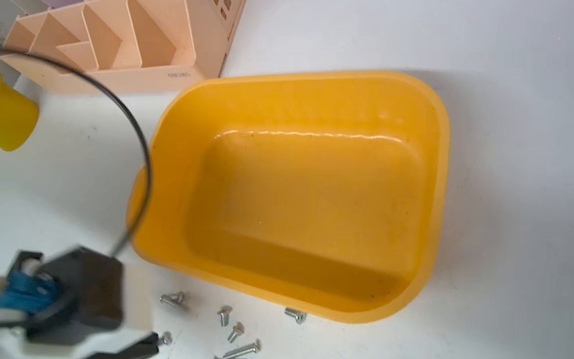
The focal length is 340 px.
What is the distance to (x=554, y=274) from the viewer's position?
9.41 inches

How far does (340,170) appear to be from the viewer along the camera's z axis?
1.001 feet

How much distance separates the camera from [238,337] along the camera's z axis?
27.9 centimetres

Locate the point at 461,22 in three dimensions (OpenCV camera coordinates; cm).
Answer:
(15.1, -12.8, 32.9)

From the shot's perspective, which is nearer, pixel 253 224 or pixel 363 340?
pixel 363 340

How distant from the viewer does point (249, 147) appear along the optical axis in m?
0.345

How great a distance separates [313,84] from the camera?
0.279 metres

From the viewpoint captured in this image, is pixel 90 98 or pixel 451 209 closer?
pixel 451 209

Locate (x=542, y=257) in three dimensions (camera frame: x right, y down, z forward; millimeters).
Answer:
(163, 48, 244)

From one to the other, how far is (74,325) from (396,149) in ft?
0.844

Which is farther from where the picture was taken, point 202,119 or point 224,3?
point 224,3

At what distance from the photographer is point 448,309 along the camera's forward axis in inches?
9.72

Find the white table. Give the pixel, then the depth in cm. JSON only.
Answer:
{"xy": [543, 257], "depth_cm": 24.4}

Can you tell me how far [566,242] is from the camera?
0.801 feet

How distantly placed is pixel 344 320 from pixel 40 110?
1.857 feet

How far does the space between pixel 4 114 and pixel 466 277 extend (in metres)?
0.606

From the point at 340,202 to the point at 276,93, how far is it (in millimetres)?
102

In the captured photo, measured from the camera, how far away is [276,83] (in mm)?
287
